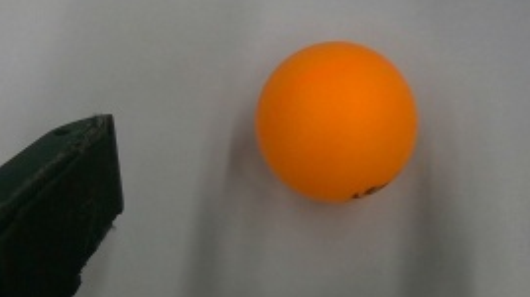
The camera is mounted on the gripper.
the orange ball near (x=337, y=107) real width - 3.8 cm.
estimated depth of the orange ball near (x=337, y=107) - 9.3 cm.
